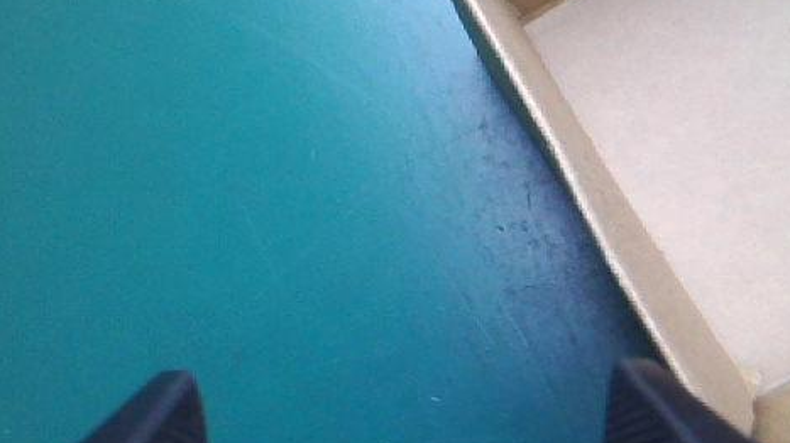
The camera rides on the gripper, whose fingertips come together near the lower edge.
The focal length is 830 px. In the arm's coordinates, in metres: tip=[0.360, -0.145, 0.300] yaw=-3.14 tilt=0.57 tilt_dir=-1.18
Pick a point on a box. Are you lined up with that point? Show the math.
Box: at (711, 19)
Where the gripper would land: (535, 369)
Offset right in the image ≈ 0.074 m
Offset up in the image ≈ 0.131 m
Image right, in the arm's axes = (cos(yaw), sin(yaw)) = (cos(-3.14), sin(-3.14)) = (-1.000, -0.002)
Image up, in the arm's axes = (-sin(yaw), cos(yaw)) = (0.002, -1.000)
Move = offset right × image right + offset up × image up = 0.074 × (-1.000, -0.002) + 0.131 × (0.002, -1.000) = (-0.074, -0.131) m
New position = tip + move = (0.360, -0.145) + (-0.074, -0.131) = (0.286, -0.276) m
Length of the move = √((-0.074)² + (-0.131)²) = 0.150 m
Lined up (within 0.02 m)? 0.150 ≥ 0.02, so no
